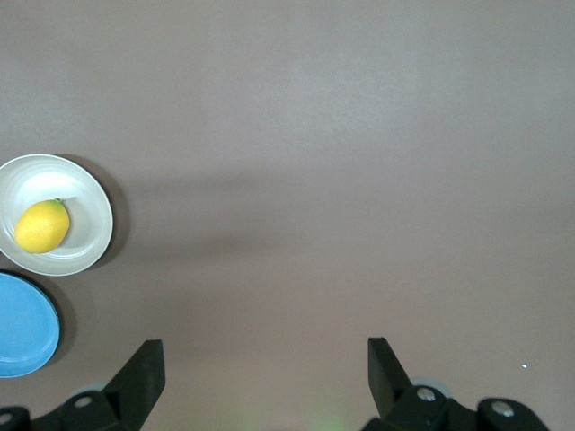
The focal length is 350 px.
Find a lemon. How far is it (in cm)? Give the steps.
Location: (42, 226)
Endpoints: (26, 210), (59, 243)
Size in the image = sqrt((59 - 26)^2 + (243 - 210)^2) = 47 px
Physical size ≈ 6.5 cm
Distance = focal length * physical size / size in the image = 350 * 6.5 / 47 = 48.4 cm
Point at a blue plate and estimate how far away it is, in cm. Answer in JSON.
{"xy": [29, 316], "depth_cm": 59.6}
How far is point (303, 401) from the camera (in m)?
0.663
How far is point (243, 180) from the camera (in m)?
0.567
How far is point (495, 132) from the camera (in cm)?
56.0
